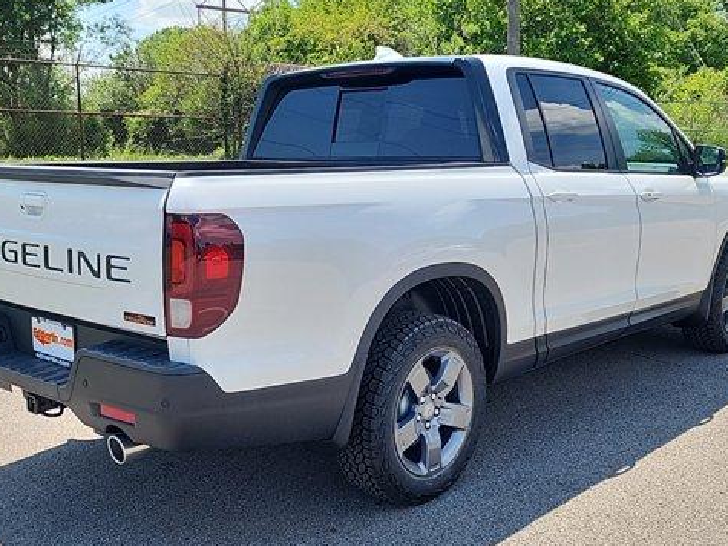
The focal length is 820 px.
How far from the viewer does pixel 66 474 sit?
3.87m

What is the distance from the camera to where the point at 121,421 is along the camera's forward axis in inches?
113

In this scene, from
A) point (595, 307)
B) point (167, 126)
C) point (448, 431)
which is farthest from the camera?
point (167, 126)

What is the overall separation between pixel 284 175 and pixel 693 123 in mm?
28989

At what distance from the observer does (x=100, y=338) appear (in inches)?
121

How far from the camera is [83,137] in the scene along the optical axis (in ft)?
56.6

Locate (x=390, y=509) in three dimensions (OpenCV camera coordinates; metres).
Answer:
(0.11, 1.01, 3.48)

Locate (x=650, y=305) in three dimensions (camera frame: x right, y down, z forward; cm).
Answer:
(172, 20, 489)

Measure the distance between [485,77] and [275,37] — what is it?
3483 centimetres

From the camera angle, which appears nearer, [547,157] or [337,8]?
[547,157]

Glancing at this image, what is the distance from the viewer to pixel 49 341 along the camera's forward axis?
3327 mm

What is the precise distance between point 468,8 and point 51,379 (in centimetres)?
1849

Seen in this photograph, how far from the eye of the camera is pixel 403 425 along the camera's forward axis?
3444mm

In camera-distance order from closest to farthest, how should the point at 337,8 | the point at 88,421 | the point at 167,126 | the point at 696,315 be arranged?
the point at 88,421
the point at 696,315
the point at 167,126
the point at 337,8

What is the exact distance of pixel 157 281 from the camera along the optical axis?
9.12 feet

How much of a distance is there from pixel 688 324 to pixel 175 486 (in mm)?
3707

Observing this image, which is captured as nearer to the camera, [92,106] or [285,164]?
[285,164]

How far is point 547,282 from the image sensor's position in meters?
4.01

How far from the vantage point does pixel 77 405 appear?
3003 mm

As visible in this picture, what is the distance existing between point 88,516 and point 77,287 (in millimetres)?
1036

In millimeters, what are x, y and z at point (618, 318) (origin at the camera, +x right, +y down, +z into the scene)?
(1438, 255, 4599)

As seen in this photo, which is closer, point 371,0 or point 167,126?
point 167,126

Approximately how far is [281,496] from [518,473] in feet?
3.67
